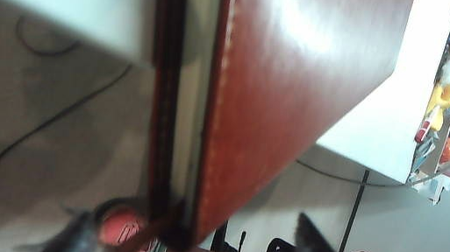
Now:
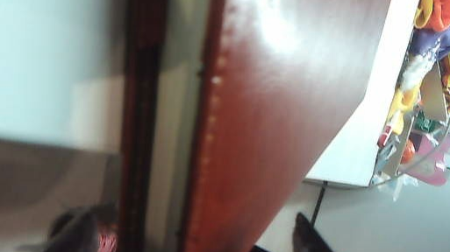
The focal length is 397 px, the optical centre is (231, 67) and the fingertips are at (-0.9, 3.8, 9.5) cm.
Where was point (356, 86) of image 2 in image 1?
[378, 61]
